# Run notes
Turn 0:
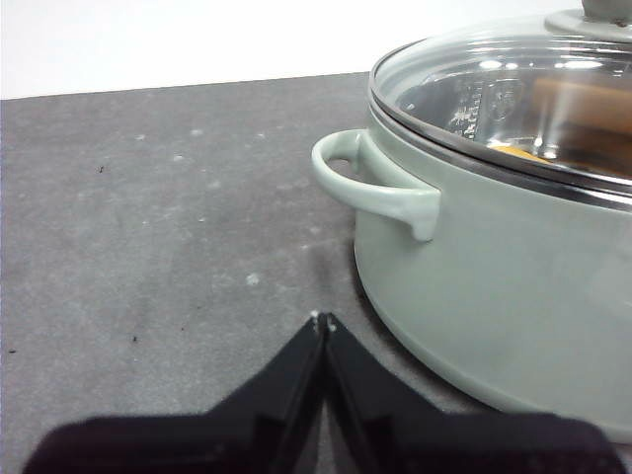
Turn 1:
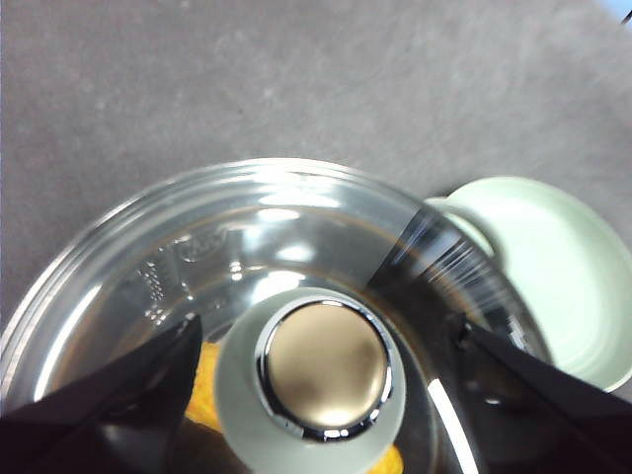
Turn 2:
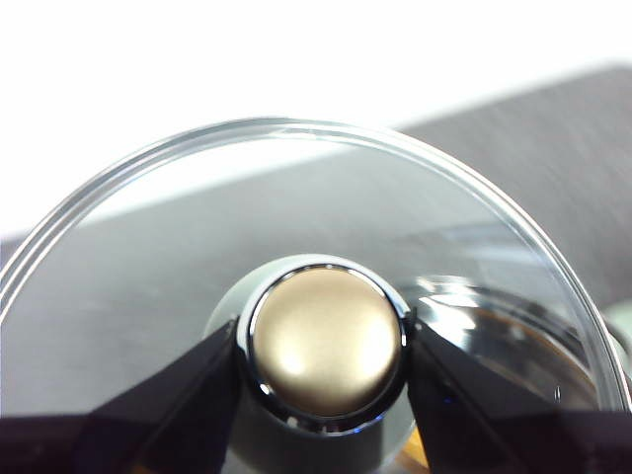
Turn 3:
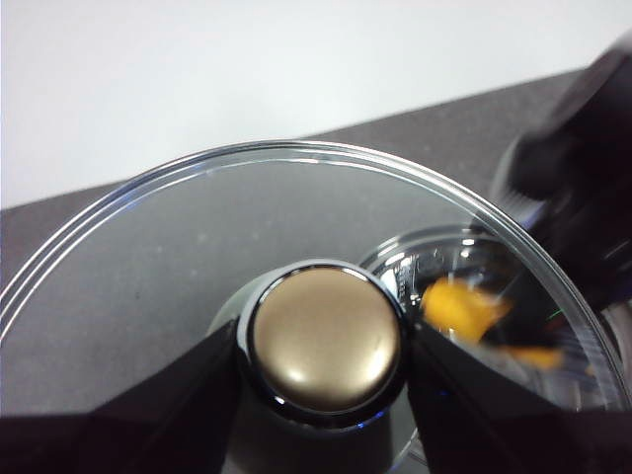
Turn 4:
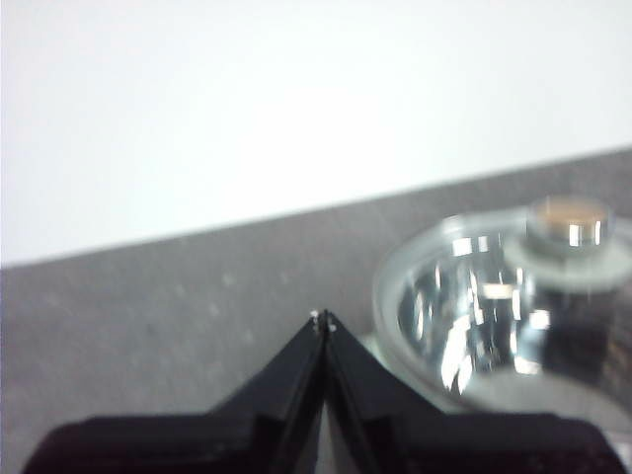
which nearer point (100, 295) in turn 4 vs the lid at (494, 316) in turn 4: lid at (494, 316) in turn 4
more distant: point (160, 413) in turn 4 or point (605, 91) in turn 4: point (605, 91) in turn 4
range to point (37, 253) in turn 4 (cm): 74.9
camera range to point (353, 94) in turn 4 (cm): 74.0
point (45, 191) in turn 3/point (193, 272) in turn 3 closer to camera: point (193, 272) in turn 3
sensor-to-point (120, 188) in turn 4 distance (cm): 72.8
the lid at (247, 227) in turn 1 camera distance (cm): 24.5
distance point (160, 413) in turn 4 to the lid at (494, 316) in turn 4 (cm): 31.5
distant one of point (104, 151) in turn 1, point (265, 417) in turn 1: point (104, 151) in turn 1
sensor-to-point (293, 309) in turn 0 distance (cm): 29.7
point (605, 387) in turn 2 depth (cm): 16.3
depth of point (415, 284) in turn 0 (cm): 21.3
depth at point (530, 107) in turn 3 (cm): 83.2
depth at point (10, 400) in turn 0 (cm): 24.5
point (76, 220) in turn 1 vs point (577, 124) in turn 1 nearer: point (76, 220) in turn 1
